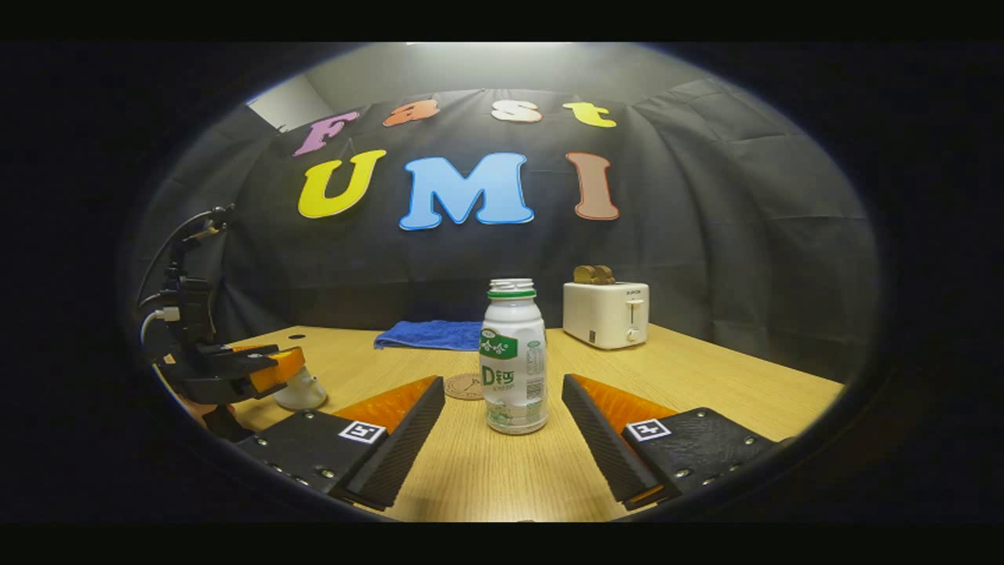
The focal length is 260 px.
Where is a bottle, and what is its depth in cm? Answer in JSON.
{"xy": [514, 340], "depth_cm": 19.6}
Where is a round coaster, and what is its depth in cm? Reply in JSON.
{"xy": [461, 387], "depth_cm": 32.2}
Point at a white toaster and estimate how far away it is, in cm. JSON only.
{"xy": [605, 316], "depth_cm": 42.8}
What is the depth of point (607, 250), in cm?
65.5
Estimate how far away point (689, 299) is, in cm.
66.3
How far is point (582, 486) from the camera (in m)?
0.133
